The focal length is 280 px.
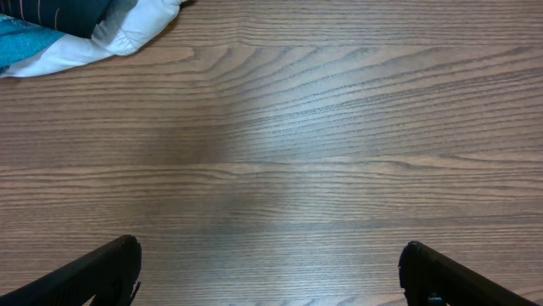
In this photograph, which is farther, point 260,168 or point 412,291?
point 260,168

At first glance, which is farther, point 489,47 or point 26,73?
point 489,47

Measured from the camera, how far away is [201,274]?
30.8cm

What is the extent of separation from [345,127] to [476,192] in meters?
0.17

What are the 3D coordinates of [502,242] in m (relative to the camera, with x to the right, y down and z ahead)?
(0.276, 0.106, 0.326)

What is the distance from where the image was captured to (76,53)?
25.7 centimetres

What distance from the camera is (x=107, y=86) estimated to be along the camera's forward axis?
0.29m

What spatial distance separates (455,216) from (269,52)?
0.932ft

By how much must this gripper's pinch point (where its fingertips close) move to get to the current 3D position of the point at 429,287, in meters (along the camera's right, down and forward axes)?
(0.047, 0.005, -0.016)

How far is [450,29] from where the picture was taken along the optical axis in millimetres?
301

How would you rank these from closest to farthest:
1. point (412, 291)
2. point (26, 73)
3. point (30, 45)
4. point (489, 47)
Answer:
point (412, 291) < point (30, 45) < point (26, 73) < point (489, 47)

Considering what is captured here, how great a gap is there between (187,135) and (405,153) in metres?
0.24

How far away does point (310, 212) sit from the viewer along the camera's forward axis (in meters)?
0.31

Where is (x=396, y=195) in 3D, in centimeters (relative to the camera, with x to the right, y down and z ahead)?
(14.2, 4.7, 31.4)

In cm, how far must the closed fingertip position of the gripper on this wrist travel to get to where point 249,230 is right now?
22.0

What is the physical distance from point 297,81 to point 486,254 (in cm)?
30.5

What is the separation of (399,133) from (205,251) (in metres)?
0.25

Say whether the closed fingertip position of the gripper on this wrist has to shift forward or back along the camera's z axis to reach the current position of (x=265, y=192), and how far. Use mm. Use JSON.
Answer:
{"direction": "forward", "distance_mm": 210}

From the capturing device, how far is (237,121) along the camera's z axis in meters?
0.30

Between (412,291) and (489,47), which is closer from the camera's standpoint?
(412,291)

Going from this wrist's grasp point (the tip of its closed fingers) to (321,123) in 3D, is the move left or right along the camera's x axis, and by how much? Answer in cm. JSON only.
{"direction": "right", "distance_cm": 5.4}

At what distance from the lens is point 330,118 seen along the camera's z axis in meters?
0.30

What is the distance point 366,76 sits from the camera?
0.30m

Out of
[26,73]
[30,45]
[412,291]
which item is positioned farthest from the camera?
[26,73]

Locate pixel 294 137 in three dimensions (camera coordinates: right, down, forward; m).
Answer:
(0.025, -0.018, 0.302)

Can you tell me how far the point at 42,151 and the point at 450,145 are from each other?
447 mm

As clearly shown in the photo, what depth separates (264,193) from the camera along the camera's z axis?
0.30 m
